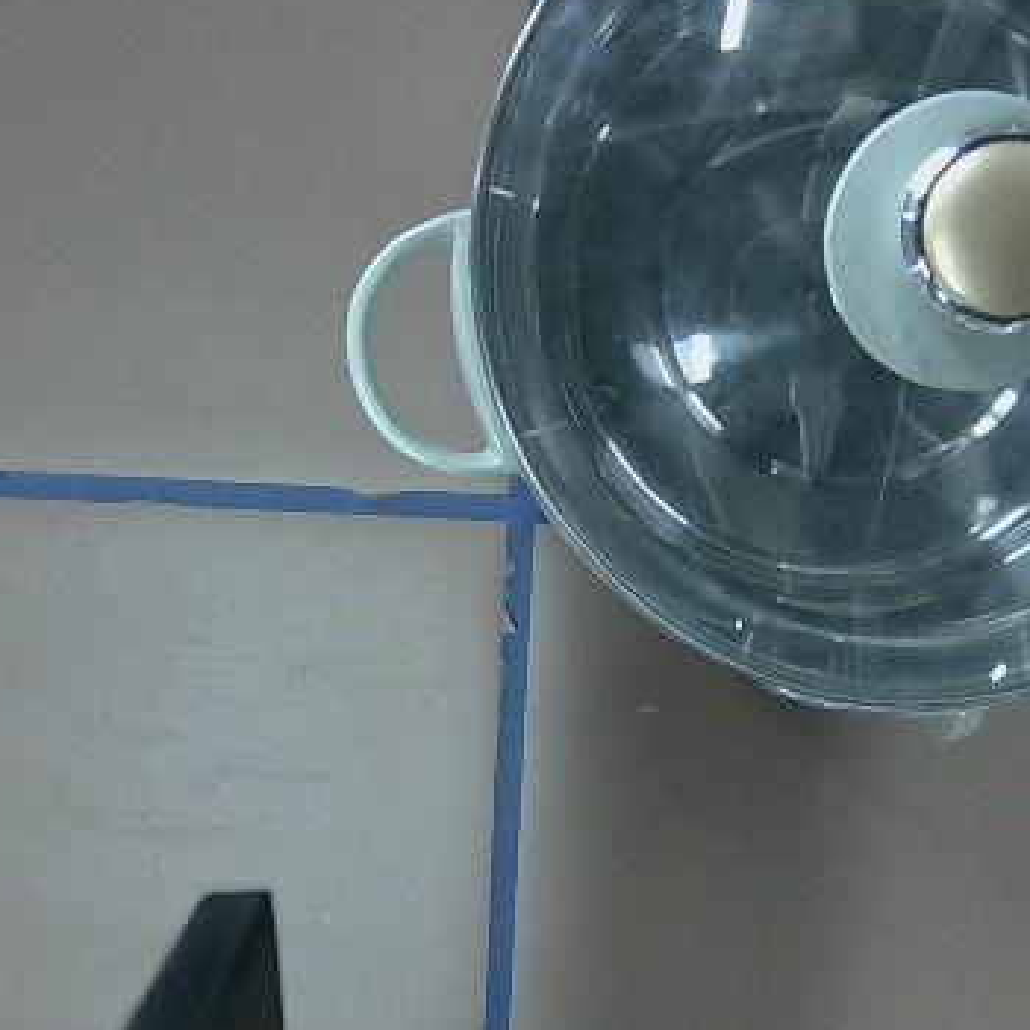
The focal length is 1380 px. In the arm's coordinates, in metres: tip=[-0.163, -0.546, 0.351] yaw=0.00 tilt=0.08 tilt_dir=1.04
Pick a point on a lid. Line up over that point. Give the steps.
Lid: at (934, 242)
Going straight down, the gripper lands at: (602, 568)
Gap right in the picture ≈ 0.068 m
Gap up in the picture ≈ 0.094 m
Picture right, in the arm's axes = (cos(yaw), sin(yaw)) = (cos(0.00), sin(0.00)) = (1.000, 0.000)
Picture up, in the arm's axes = (-sin(yaw), cos(yaw)) = (0.000, 1.000)
Move = gap right × picture right + gap up × picture up = 0.068 × (1.000, 0.000) + 0.094 × (0.000, 1.000) = (0.068, 0.094) m
New position = tip + move = (-0.163, -0.546) + (0.068, 0.094) = (-0.095, -0.452) m
Distance to move = √(0.068² + 0.094²) = 0.116 m
Lined up before the move (within 0.02 m)? 0.116 ≥ 0.02, so no
